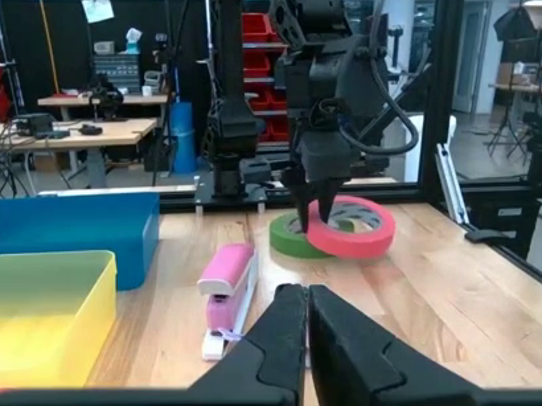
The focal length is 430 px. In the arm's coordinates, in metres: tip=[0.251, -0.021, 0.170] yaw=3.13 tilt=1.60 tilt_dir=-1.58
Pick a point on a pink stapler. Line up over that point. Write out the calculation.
Pink stapler: at (229, 277)
Where the gripper would land: below the image
Offset right in the image ≈ -0.044 m
Offset up in the image ≈ 0.219 m
Image right, in the arm's axes = (cos(yaw), sin(yaw)) = (cos(3.13), sin(3.13)) = (-1.000, 0.012)
Image up, in the arm's axes = (-sin(yaw), cos(yaw)) = (-0.012, -1.000)
Move = offset right * image right + offset up * image up = -0.044 * (-1.000, 0.012) + 0.219 * (-0.012, -1.000) = (0.041, -0.220) m
Target = tip + move = (0.251, -0.021) + (0.041, -0.220) = (0.292, -0.241) m
Distance to move = sqrt(0.041^2 + (-0.220)^2) = 0.224 m
Lined up before the move (within 0.02 m)? 0.224 >= 0.02, so no
